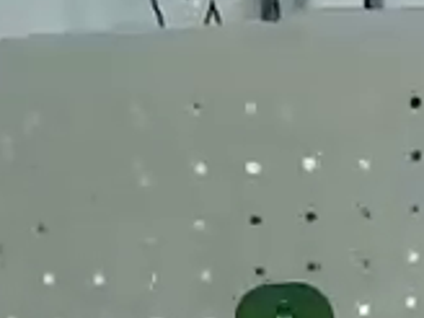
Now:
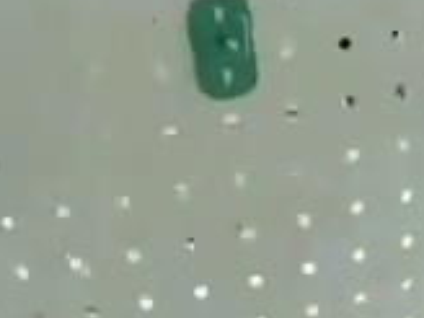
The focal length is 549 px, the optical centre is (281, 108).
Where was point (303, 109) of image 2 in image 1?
[342, 211]
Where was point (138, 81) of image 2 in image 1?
[189, 170]
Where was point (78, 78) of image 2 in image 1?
[134, 161]
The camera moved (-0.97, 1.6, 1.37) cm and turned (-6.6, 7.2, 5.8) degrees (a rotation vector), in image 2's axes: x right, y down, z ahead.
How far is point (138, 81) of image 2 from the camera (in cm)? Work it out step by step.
Same point in image 1: (189, 170)
Lens distortion: small
With the camera's turn undone = (189, 170) rotated by (6.6, -7.2, -5.8) degrees = (121, 120)
Shift in y = 120 - 81 = 39 px
Pixels from centre = 120 - 108 = 12 px
Depth = (focal length * move down - pixels from centre * move ahead) / shift = (549 * 1.6 - 12 * 1.37) / 39 = (878.4 - 16.44) / 39 = 861.96 / 39 = 22.1 cm
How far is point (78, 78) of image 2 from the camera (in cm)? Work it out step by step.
Same point in image 1: (134, 161)
Lens distortion: too large to triangulate
Estimated depth: about 20.7 cm
